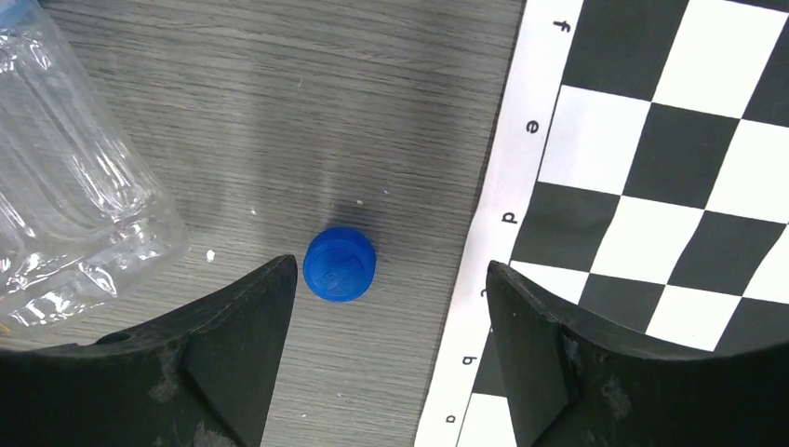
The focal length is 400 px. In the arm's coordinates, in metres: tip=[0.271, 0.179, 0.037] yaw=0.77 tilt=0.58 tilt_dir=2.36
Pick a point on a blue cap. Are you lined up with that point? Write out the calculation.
Blue cap: at (341, 251)
Where the gripper would land: (390, 245)
Error right in the image ≈ -0.019 m
Error up in the image ≈ 0.002 m
Image right, in the arm's axes = (cos(yaw), sin(yaw)) = (cos(0.77), sin(0.77)) = (0.718, 0.696)
Image up, in the arm's axes = (-sin(yaw), cos(yaw)) = (-0.696, 0.718)
Move = error right × image right + error up × image up = -0.019 × (0.718, 0.696) + 0.002 × (-0.696, 0.718) = (-0.015, -0.012) m
New position = tip + move = (0.271, 0.179) + (-0.015, -0.012) = (0.256, 0.167) m
Length of the move = √((-0.015)² + (-0.012)²) = 0.019 m
Lined up (within 0.02 m)? 0.019 < 0.02, so yes
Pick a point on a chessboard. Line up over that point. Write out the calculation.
Chessboard: at (634, 207)
Where the gripper would land: (390, 245)
Error right in the image ≈ 0.103 m
Error up in the image ≈ 0.019 m
Image right, in the arm's axes = (cos(yaw), sin(yaw)) = (cos(0.77), sin(0.77)) = (0.718, 0.696)
Image up, in the arm's axes = (-sin(yaw), cos(yaw)) = (-0.696, 0.718)
Move = error right × image right + error up × image up = 0.103 × (0.718, 0.696) + 0.019 × (-0.696, 0.718) = (0.061, 0.085) m
New position = tip + move = (0.271, 0.179) + (0.061, 0.085) = (0.332, 0.264) m
Length of the move = √(0.061² + 0.085²) = 0.105 m
Already lined up (within 0.02 m)? 0.105 ≥ 0.02, so no
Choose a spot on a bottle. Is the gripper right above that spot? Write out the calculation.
Bottle: at (94, 233)
Where the gripper would land: (390, 245)
Error right in the image ≈ -0.106 m
Error up in the image ≈ 0.015 m
Image right, in the arm's axes = (cos(yaw), sin(yaw)) = (cos(0.77), sin(0.77)) = (0.718, 0.696)
Image up, in the arm's axes = (-sin(yaw), cos(yaw)) = (-0.696, 0.718)
Move = error right × image right + error up × image up = -0.106 × (0.718, 0.696) + 0.015 × (-0.696, 0.718) = (-0.087, -0.063) m
New position = tip + move = (0.271, 0.179) + (-0.087, -0.063) = (0.184, 0.116) m
Length of the move = √((-0.087)² + (-0.063)²) = 0.107 m
Lined up (within 0.02 m)? 0.107 ≥ 0.02, so no
